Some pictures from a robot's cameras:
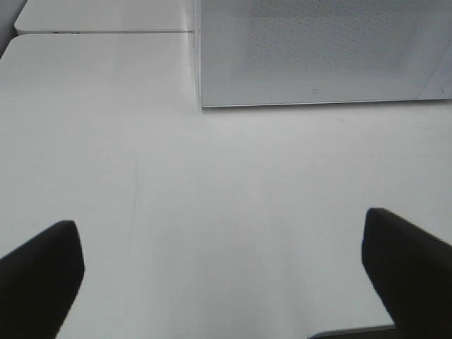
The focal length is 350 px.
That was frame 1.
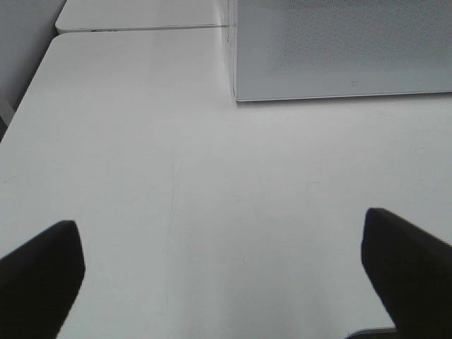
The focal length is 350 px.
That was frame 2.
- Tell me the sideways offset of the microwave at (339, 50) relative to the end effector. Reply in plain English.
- To be in line with the microwave at (339, 50), the fingertips should slide 15.8cm right.
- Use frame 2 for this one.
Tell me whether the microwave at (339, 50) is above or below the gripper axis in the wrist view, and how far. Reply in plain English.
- According to the wrist camera, the microwave at (339, 50) sits relative to the claw's center line at 3.6cm up.
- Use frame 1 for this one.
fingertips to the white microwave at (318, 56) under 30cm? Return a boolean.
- False
